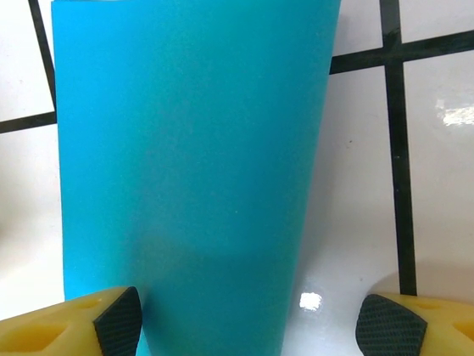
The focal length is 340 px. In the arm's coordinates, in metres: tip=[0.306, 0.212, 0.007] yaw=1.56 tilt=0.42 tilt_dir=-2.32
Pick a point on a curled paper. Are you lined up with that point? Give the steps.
Curled paper: pixel (192, 85)
Where the gripper would land: (258, 302)
Error right in the picture: about -0.013 m
Error up in the picture: about 0.059 m
Picture right, in the arm's axes = (cos(yaw), sin(yaw)) = (cos(1.56), sin(1.56)) = (0.011, 1.000)
Picture up, in the arm's axes = (-sin(yaw), cos(yaw)) = (-1.000, 0.011)
Move = error right * picture right + error up * picture up = -0.013 * (0.011, 1.000) + 0.059 * (-1.000, 0.011) = (-0.059, -0.012) m
Goal = tip + move = (0.306, 0.212) + (-0.059, -0.012) = (0.247, 0.200) m
Distance to move = sqrt((-0.059)^2 + (-0.012)^2) = 0.060 m
Lined up (within 0.02 m)? 0.060 >= 0.02, so no
